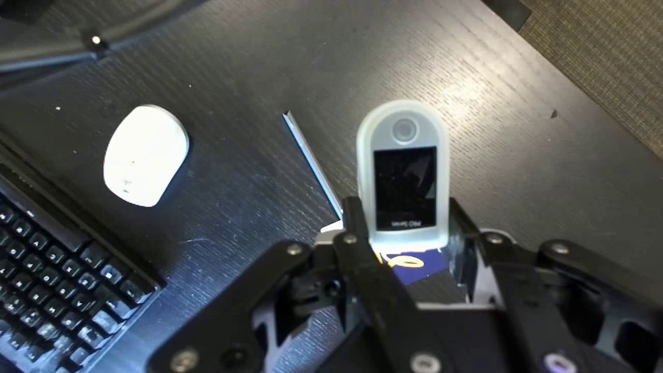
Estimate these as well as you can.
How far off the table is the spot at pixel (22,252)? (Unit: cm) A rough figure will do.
4 cm

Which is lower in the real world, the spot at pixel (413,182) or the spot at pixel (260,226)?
The spot at pixel (260,226)

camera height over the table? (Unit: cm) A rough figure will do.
39 cm

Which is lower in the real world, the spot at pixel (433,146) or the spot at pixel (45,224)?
The spot at pixel (45,224)

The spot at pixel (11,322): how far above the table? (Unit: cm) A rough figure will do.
4 cm

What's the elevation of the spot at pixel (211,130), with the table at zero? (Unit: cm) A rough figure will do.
0 cm

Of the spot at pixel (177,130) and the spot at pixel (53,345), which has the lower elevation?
The spot at pixel (177,130)

